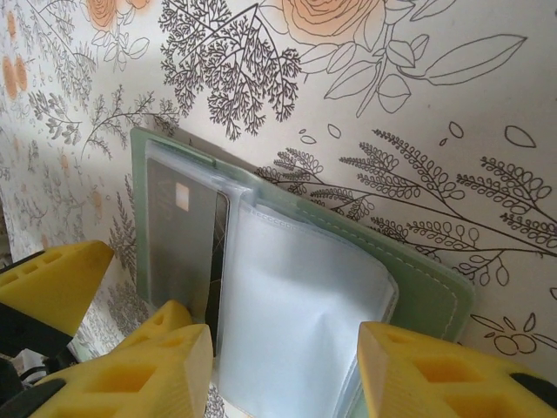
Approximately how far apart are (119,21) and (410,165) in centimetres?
16.7

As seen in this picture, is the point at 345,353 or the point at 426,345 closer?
the point at 426,345

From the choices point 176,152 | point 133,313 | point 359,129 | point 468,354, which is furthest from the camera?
point 133,313

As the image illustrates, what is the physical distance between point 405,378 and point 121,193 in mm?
196

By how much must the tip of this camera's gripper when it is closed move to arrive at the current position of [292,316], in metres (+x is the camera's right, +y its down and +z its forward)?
(0.003, 0.001, 0.023)

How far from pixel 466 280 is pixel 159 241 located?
13.6cm

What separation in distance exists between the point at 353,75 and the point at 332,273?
2.31 inches

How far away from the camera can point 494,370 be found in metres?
0.064

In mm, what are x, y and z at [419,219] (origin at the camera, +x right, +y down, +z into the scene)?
(38, 3, 92)

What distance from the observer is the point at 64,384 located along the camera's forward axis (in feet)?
0.204

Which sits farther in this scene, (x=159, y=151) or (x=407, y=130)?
(x=159, y=151)

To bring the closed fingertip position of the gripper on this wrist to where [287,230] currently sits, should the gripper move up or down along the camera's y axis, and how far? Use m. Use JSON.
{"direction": "up", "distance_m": 0.028}

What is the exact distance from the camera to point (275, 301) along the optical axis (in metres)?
0.120

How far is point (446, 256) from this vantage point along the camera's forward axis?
90 millimetres

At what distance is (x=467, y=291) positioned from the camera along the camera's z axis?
0.087 metres

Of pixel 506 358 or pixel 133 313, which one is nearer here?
pixel 506 358

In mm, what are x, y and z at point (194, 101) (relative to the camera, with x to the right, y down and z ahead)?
(-37, -46, 146)

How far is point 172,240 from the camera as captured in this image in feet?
0.523

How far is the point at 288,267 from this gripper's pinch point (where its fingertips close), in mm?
26

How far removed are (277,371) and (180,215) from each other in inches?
2.98

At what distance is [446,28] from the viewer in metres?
0.079

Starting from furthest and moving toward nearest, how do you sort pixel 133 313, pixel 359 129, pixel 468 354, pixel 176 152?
1. pixel 133 313
2. pixel 176 152
3. pixel 359 129
4. pixel 468 354

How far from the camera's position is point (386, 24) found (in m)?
0.088

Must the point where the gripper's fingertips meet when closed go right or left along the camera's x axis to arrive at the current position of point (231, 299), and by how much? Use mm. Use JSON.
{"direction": "left", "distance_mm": 21}

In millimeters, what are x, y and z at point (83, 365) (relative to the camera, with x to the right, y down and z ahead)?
(-41, 32, 69)

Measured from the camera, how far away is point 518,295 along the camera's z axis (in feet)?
0.263

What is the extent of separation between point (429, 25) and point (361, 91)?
0.074 feet
